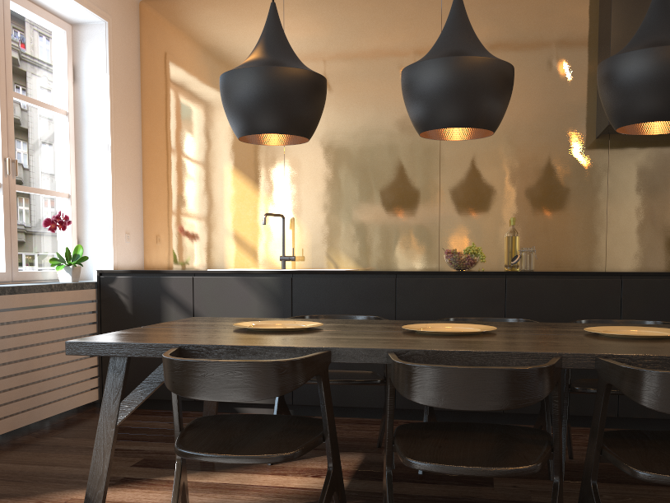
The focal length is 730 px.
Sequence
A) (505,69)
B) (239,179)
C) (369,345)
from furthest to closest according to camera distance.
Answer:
1. (239,179)
2. (505,69)
3. (369,345)

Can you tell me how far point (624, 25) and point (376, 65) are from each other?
1568 millimetres

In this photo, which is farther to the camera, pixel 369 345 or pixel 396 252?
pixel 396 252

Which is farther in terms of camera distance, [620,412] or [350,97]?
[350,97]

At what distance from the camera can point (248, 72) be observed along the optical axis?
2680mm

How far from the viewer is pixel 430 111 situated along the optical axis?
2603 millimetres

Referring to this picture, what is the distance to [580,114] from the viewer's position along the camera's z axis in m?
4.74

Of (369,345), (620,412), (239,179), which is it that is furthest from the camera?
(239,179)

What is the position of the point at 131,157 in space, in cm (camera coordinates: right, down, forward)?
(-142, -65, 518)

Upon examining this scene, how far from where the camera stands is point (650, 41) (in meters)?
2.48

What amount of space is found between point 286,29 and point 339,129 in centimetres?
78

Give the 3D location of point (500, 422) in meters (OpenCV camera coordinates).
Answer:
(0.97, 1.00, 4.16)

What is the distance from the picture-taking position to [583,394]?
404 centimetres

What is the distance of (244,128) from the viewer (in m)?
2.75

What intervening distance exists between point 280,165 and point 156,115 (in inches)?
38.7

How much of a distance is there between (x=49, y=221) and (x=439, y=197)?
2.45 meters

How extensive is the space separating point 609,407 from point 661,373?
2405 mm

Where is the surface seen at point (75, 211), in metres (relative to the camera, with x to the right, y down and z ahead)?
(-1.72, -0.26, 4.88)

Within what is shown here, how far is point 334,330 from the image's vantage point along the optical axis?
9.14 ft

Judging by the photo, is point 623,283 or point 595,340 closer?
point 595,340

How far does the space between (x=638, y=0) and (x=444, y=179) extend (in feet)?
4.99

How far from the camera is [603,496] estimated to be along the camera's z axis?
2847mm

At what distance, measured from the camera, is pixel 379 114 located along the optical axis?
5005 millimetres
